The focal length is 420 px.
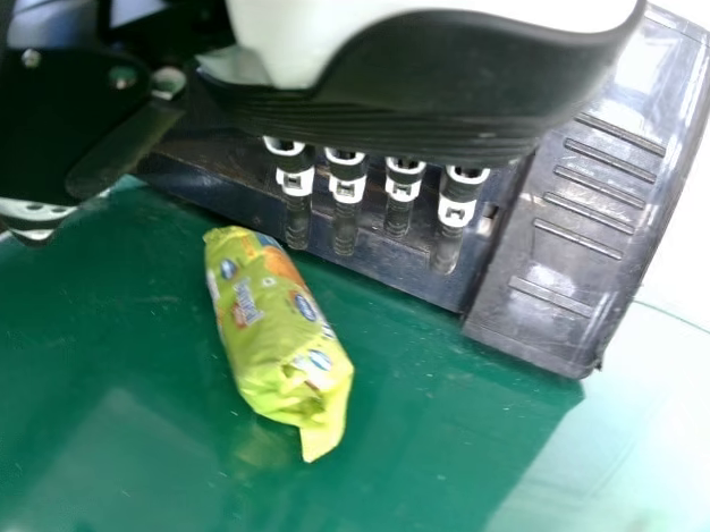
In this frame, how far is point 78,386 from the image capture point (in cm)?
16.1

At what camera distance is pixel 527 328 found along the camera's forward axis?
0.26m

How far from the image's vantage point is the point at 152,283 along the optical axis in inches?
9.89

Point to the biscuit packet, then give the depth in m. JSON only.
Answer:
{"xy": [275, 332], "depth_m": 0.170}

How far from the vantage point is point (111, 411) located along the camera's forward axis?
0.16 metres

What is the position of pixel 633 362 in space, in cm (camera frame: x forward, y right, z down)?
(33.0, 26.1, 9.5)

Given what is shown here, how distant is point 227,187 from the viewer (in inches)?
13.57

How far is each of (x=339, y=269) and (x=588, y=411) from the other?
0.22 m

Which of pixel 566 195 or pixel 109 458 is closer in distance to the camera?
pixel 109 458

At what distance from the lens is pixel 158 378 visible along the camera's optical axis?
0.18m

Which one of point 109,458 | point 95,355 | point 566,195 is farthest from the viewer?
point 566,195

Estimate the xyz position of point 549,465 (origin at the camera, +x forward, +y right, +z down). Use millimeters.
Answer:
(196, 105, 111)

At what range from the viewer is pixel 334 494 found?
0.16 metres

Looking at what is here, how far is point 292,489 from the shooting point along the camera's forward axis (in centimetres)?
15.4

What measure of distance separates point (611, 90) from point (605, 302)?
13.6 centimetres

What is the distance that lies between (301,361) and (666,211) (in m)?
0.23

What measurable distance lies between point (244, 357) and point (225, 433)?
3.9 cm

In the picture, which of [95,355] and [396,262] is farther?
[396,262]
